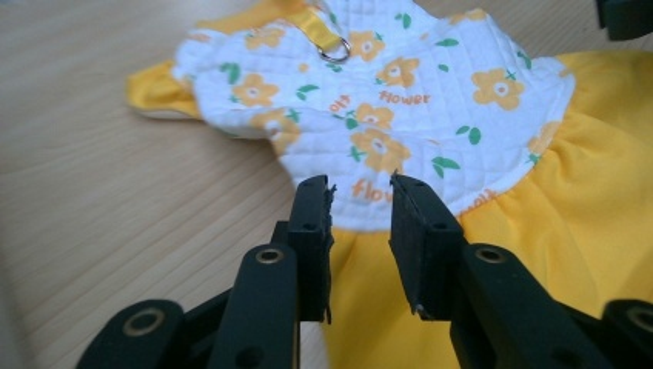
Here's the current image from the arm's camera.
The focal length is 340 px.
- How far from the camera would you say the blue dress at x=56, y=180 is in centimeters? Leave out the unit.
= No blue dress in this image.
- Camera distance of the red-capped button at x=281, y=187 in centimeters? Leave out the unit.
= Red-capped button not visible.
- distance the dress at x=385, y=99 and the spot at x=504, y=116
Report lengths in centimeters. Leave out the unit.
= 6.6
- Tell me how far into the scene the spot at x=562, y=289 sits, measured from the camera. Report lengths in centimeters. Leave out the unit.
= 13.9
- Camera-to-spot at x=418, y=346 range in centimeters? Leave out the unit.
= 11.9
